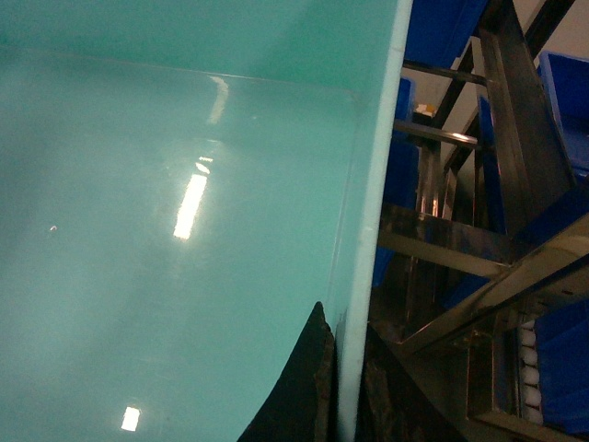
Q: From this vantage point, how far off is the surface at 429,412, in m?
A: About 0.064 m.
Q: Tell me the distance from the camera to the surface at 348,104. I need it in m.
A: I'd estimate 0.203 m.
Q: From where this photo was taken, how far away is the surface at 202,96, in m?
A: Depth: 0.209 m.
